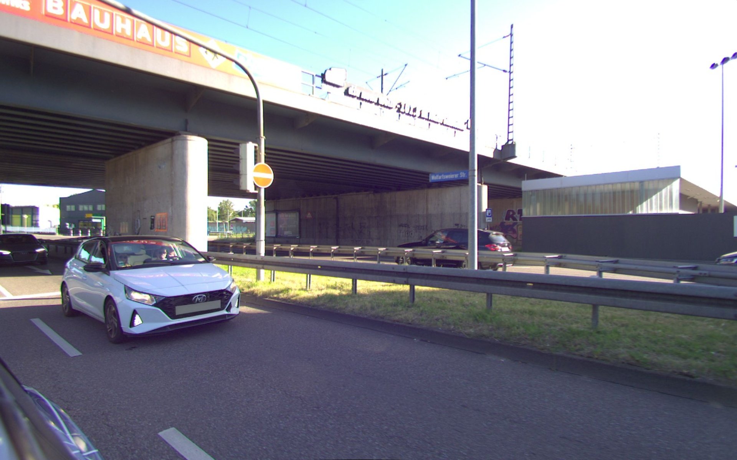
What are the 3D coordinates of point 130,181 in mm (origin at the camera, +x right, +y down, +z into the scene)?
(-10129, -2022, 16714)

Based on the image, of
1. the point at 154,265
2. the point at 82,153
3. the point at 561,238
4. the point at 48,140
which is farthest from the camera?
the point at 561,238

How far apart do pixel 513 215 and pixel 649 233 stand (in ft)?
60.2

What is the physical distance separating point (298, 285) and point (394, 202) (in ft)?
77.5

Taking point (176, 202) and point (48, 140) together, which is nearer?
point (176, 202)

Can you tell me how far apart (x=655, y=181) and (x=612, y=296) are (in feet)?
71.0

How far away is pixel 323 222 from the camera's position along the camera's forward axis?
37226 mm

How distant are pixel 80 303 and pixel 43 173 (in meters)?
23.9

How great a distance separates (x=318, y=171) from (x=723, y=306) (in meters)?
22.7

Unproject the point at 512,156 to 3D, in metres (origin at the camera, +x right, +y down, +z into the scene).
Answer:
(10.20, -4.75, 26.04)

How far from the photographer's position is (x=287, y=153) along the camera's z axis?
18.7 meters

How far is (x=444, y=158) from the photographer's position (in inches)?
1014

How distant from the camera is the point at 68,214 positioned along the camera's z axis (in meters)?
74.8

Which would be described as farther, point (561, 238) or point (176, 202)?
point (561, 238)

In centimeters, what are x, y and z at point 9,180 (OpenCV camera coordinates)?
(-2530, -336, 2739)

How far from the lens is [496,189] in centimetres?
3361

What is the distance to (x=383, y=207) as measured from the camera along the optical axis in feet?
107

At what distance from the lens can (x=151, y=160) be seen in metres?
15.4

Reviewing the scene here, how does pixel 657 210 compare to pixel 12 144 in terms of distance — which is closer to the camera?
pixel 12 144

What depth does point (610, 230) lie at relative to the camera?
73.3ft

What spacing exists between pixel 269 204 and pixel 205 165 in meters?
28.4

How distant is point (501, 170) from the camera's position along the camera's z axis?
2985cm

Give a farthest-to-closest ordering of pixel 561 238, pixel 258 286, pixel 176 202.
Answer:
pixel 561 238, pixel 176 202, pixel 258 286
